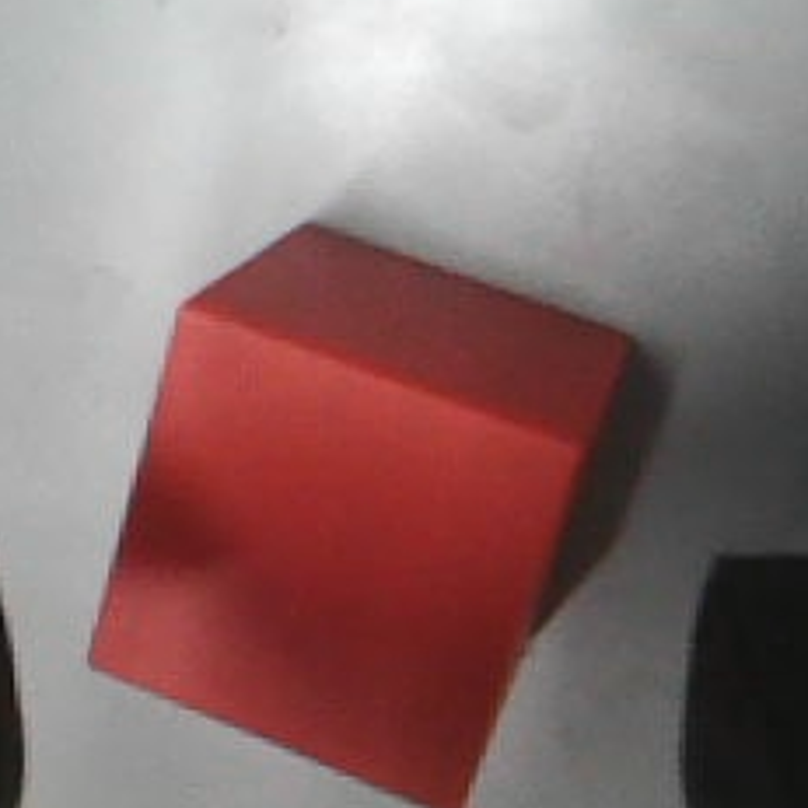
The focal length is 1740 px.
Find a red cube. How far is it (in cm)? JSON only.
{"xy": [376, 421], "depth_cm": 14.1}
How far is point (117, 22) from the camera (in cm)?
17.2
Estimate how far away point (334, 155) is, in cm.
16.8
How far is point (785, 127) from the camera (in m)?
0.154
